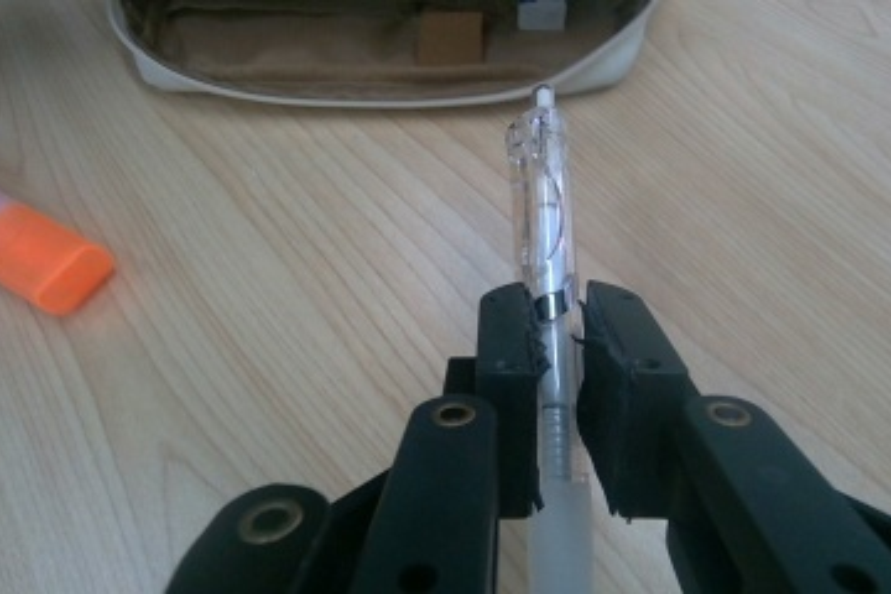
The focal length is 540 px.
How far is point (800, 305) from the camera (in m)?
0.157
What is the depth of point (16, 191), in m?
0.200
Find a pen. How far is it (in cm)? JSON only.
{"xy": [548, 209], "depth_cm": 9.9}
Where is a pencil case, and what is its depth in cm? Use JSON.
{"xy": [394, 65], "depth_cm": 20.6}
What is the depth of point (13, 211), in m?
0.176
